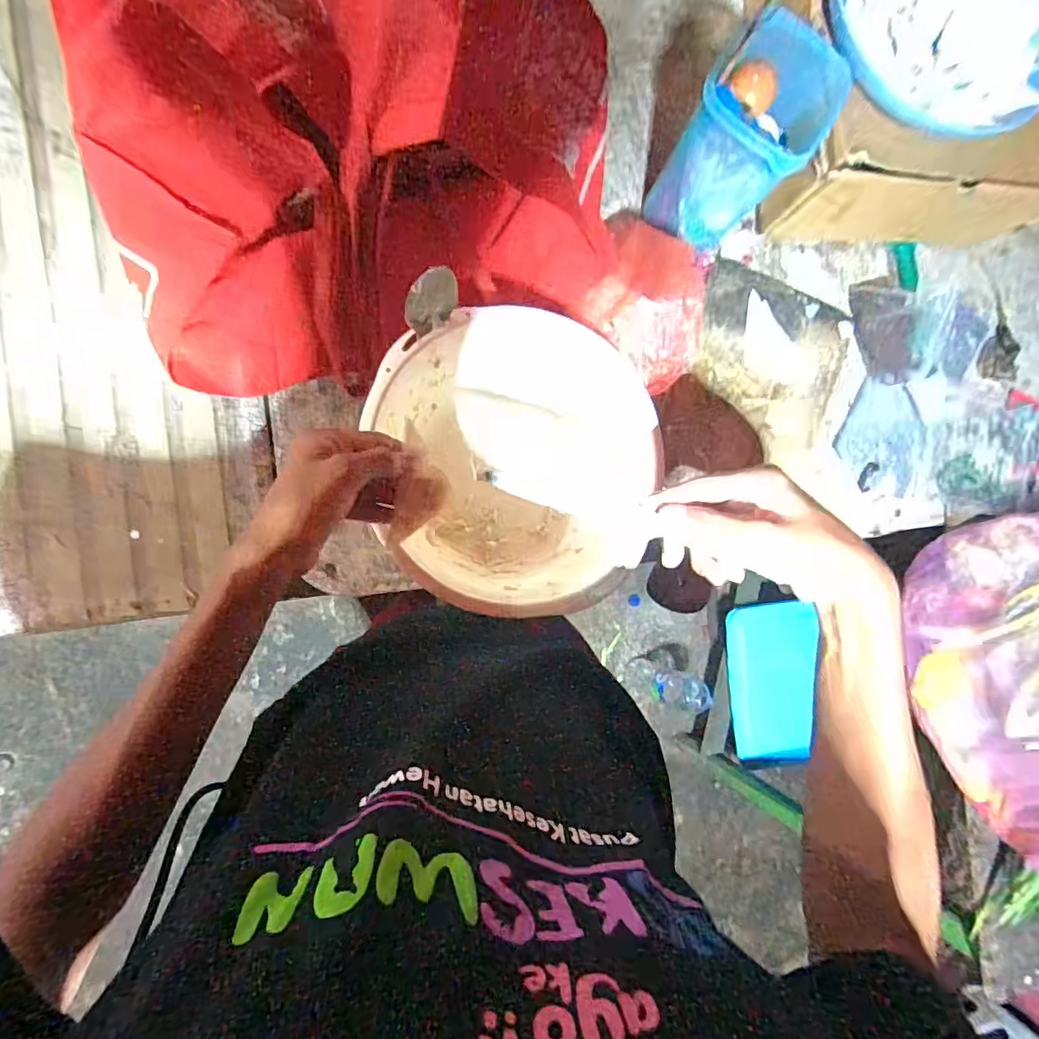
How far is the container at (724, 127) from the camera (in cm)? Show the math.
Edges: (814, 29), (683, 241)
True size ≈ 21.9 cm
Size in pixels = √((814 - 683)² + (241 - 29)²) = 249 px
Focal length ≈ 560 px
Distance from the camera = focal length · true size / size in pixels = 560 · 21.9 / 249 = 49.3 cm
